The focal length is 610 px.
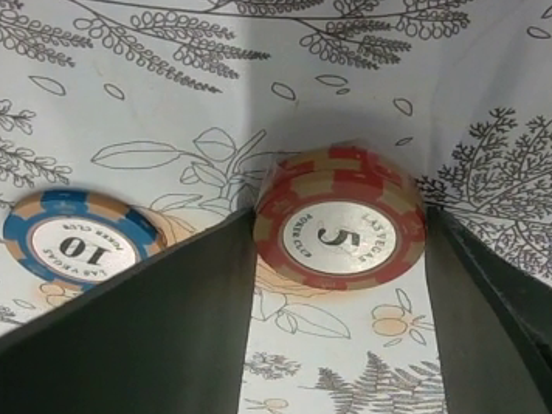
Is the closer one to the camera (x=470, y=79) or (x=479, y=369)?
(x=479, y=369)

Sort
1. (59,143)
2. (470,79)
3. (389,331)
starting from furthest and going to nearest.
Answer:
(389,331), (59,143), (470,79)

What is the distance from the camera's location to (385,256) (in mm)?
143

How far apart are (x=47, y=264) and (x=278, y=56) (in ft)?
0.30

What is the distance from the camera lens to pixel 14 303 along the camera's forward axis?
19.2 cm

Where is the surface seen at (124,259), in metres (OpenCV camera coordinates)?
(-0.039, 0.013, 0.166)

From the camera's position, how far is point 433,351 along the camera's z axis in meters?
0.20

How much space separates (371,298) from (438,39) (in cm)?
8.8

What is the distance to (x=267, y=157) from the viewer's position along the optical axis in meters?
0.14

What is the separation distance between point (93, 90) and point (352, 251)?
67 millimetres

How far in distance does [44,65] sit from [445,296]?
9.1 centimetres

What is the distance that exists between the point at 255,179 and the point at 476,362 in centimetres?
7.0

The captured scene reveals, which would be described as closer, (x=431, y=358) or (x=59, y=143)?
(x=59, y=143)

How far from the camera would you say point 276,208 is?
0.442 feet

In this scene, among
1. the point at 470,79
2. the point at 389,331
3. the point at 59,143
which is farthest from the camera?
the point at 389,331

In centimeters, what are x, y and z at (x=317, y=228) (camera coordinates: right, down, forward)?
(1.0, 0.5, 13.8)

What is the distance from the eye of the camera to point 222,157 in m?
0.14

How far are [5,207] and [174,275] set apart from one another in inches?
3.17

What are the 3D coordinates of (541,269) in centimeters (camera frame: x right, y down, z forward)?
(7.2, 1.7, 15.9)

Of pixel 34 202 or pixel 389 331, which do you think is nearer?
pixel 34 202

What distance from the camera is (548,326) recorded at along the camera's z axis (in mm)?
74

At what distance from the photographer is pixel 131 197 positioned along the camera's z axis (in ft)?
0.50

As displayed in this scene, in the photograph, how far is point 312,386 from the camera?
0.22 metres
